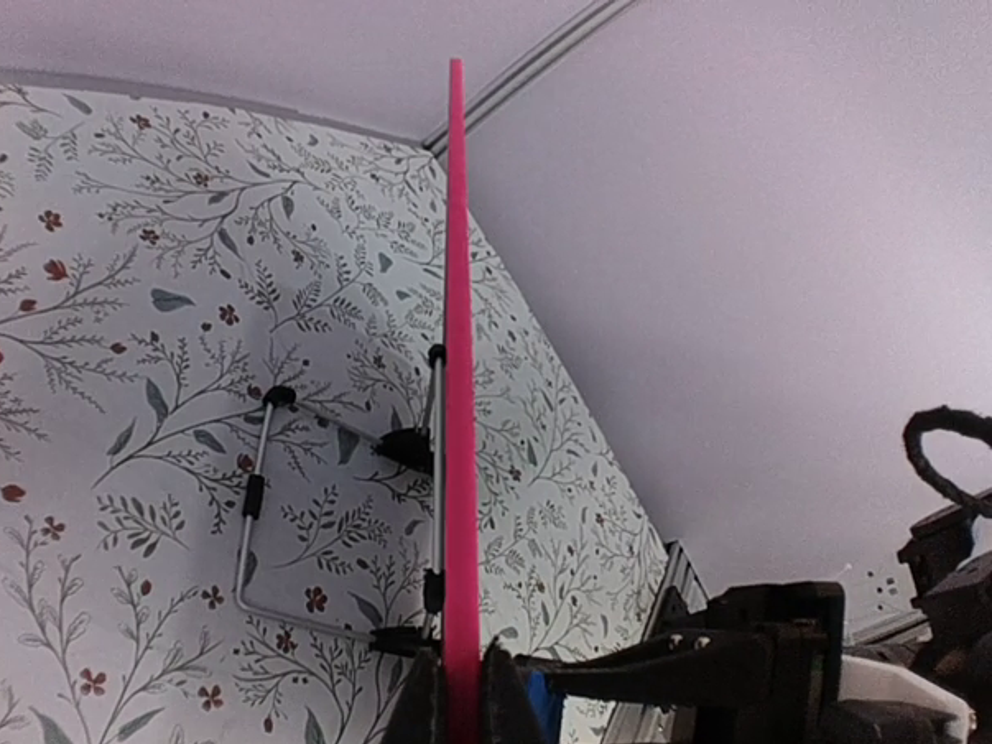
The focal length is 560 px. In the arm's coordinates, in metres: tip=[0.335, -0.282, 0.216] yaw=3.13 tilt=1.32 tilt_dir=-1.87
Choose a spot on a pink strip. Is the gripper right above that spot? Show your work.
Pink strip: at (463, 558)
Spot straight below the gripper: (462, 671)
Offset right in the image ≈ -0.004 m
Offset up in the image ≈ 0.021 m
Image right, in the arm's axes = (cos(yaw), sin(yaw)) = (cos(3.13), sin(3.13)) = (-1.000, 0.012)
Image up, in the arm's axes = (-sin(yaw), cos(yaw)) = (-0.012, -1.000)
Move = offset right × image right + offset up × image up = -0.004 × (-1.000, 0.012) + 0.021 × (-0.012, -1.000) = (0.004, -0.021) m
New position = tip + move = (0.335, -0.282) + (0.004, -0.021) = (0.339, -0.303) m
Length of the move = √(0.004² + (-0.021)²) = 0.021 m
Lined up (within 0.02 m)? 0.021 ≥ 0.02, so no
